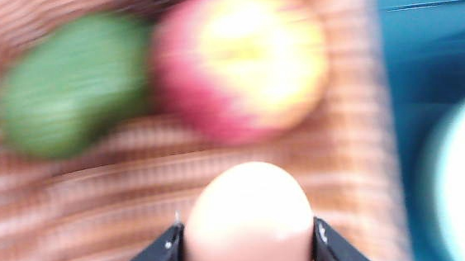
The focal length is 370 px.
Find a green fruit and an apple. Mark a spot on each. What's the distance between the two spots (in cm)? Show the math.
Green fruit: at (68, 94), depth ≈ 16.0 cm
Apple: at (240, 65), depth ≈ 15.5 cm
Offset in the image plane ≈ 7.4 cm
Depth offset = 16.0 - 15.5 = 0.5 cm
Distance = √(offset in the image plane² + depth offset²) = √(7.4² + 0.5²) = 7.4 cm
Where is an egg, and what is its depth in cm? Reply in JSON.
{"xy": [248, 252], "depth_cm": 10.2}
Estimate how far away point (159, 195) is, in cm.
21.2
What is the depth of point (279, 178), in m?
0.113
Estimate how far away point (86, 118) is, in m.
0.170
